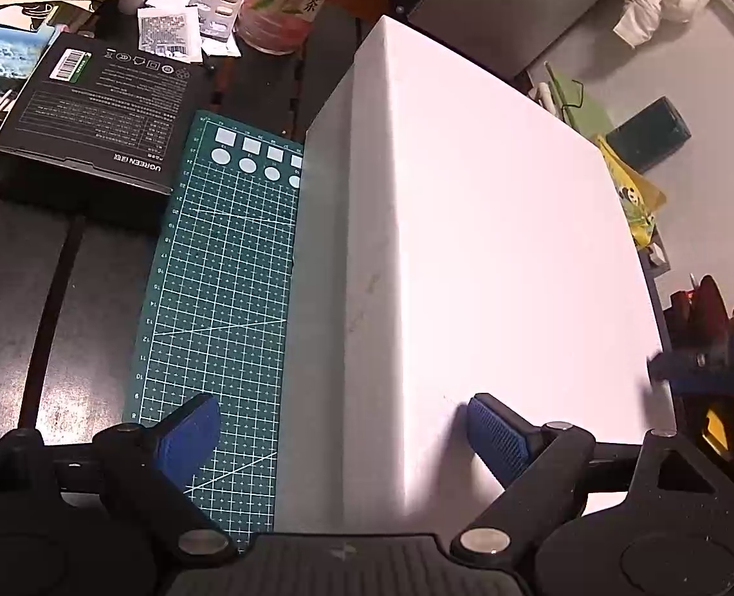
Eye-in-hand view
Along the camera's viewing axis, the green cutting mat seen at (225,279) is 26 cm out.
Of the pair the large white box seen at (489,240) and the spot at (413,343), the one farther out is the large white box seen at (489,240).
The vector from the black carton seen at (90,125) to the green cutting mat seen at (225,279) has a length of 11 cm.
